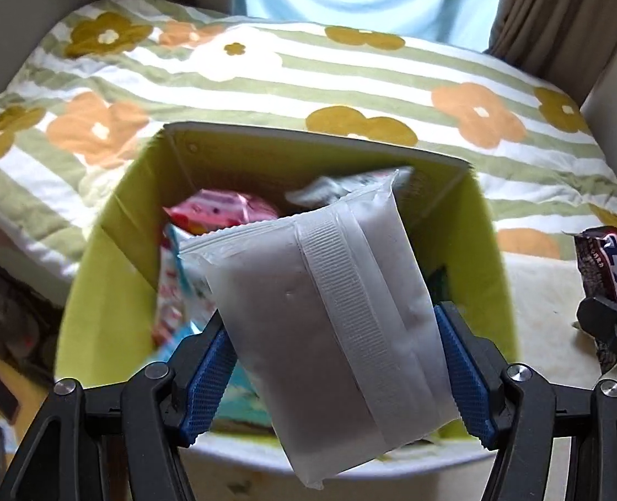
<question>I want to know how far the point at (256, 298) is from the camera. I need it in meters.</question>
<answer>About 0.10 m</answer>
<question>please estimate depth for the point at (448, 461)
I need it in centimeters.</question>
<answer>About 16 cm</answer>
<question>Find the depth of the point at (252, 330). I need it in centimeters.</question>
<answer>About 10 cm</answer>
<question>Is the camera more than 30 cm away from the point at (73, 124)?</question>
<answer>Yes</answer>
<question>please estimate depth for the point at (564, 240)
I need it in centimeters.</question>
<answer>About 55 cm</answer>
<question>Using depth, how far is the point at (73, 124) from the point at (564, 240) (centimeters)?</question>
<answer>About 112 cm</answer>
